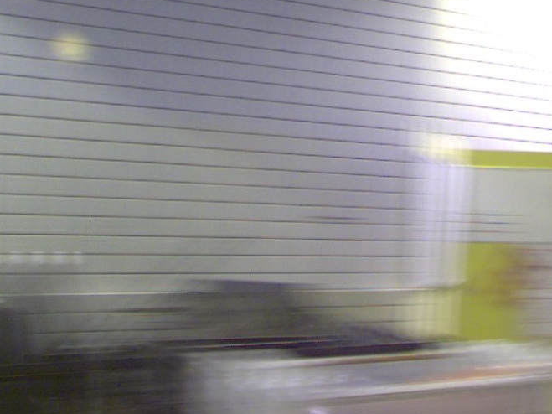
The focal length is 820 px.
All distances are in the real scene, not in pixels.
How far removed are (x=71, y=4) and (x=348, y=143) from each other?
2174 millimetres

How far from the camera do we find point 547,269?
6496 millimetres

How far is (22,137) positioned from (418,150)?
2.94 m

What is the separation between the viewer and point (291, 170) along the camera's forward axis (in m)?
6.49

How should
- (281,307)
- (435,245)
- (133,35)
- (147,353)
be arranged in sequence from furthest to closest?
(435,245) → (133,35) → (281,307) → (147,353)

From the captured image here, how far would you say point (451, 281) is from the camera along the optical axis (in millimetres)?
6576

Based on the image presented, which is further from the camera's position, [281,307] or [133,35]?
[133,35]

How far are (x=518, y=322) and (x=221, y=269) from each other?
95.8 inches

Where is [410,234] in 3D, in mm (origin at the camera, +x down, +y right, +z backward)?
(219, 1123, -6839)

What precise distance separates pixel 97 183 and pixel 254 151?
1118 millimetres

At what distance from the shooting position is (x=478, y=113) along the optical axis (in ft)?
22.9

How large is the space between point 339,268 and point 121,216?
5.52 ft

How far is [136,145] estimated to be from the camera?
610 cm

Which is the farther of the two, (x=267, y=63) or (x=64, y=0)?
(x=267, y=63)

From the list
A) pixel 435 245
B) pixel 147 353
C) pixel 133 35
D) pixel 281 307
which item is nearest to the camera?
pixel 147 353

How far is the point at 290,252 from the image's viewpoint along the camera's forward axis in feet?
21.1

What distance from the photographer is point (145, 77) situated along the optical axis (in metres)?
6.16

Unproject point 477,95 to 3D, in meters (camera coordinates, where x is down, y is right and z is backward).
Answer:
(-0.94, 1.74, -7.00)

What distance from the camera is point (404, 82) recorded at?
679cm

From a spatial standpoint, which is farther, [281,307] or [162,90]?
[162,90]

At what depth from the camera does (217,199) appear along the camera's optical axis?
629 centimetres

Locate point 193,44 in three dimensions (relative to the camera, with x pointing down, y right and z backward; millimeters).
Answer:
(-1121, -561, -6255)

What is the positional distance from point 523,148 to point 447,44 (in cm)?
107
